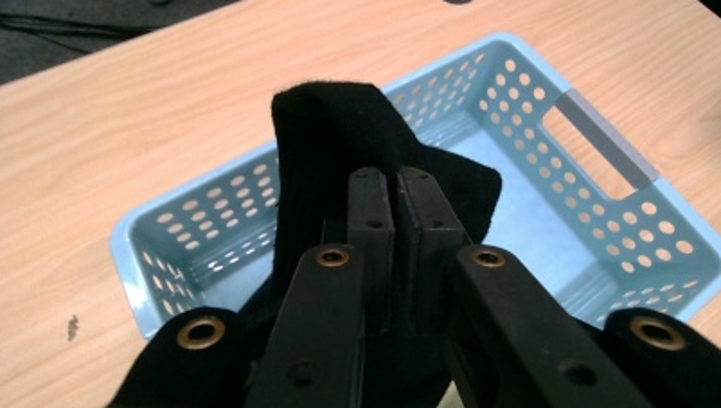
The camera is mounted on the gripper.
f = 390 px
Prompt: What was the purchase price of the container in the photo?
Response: The photo cannot show that.

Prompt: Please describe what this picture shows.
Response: A black robotic gripper holds a piece of dark fabric over a light blue plastic basket on a wooden surface.

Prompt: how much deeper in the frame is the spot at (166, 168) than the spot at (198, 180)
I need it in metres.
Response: 0.092 m.

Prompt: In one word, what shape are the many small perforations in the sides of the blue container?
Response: Round

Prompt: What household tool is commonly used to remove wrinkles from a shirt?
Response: A clothes iron.

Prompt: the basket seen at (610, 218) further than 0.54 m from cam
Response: No.

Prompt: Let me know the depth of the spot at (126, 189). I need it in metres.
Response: 0.300 m.

